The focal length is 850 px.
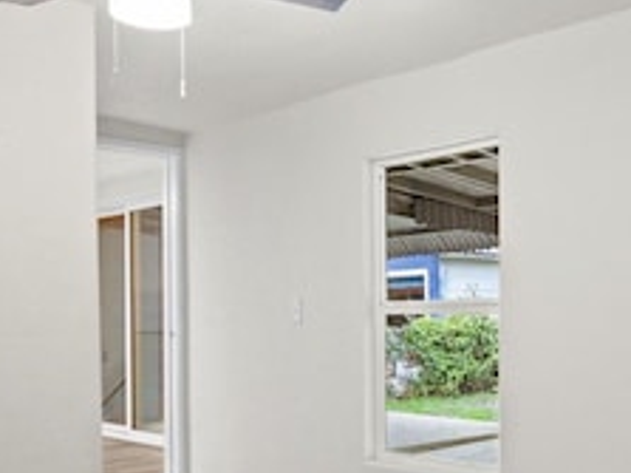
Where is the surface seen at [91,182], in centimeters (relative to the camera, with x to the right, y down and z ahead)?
(-77, -18, 341)

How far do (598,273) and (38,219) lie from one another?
200cm

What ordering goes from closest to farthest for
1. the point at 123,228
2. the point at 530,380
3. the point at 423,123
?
the point at 530,380 → the point at 423,123 → the point at 123,228

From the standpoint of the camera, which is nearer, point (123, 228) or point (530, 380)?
point (530, 380)

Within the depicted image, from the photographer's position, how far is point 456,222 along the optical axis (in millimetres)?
3932

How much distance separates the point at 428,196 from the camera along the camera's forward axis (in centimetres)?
409

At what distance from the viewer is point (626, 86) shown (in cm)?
299

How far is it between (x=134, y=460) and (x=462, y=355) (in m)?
3.25

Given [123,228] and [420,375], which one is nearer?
[420,375]

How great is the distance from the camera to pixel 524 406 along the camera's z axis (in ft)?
10.8

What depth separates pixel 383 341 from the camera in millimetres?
4135

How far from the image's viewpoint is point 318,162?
14.7ft

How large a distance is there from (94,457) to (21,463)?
262mm

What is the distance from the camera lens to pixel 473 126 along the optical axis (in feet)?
11.9

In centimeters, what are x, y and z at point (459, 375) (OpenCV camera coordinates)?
(67, 64, 385)

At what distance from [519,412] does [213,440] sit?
2.37m

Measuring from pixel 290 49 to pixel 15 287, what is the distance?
1453 millimetres

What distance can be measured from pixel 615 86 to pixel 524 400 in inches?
50.5

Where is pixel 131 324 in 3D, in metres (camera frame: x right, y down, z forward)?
(-1.38, 0.71, 7.19)

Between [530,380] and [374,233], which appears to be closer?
[530,380]

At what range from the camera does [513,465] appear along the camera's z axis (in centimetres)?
334

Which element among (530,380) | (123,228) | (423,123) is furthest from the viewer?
(123,228)

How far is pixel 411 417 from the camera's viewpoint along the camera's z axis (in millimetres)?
4064
